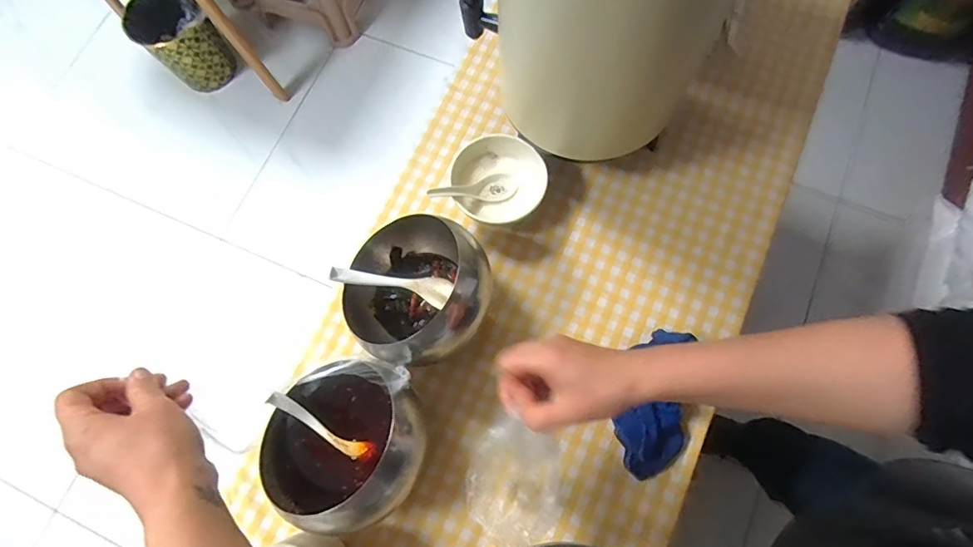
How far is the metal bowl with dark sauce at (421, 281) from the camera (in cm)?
59.7
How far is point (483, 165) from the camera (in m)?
0.64
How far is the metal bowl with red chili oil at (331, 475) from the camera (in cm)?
55.1
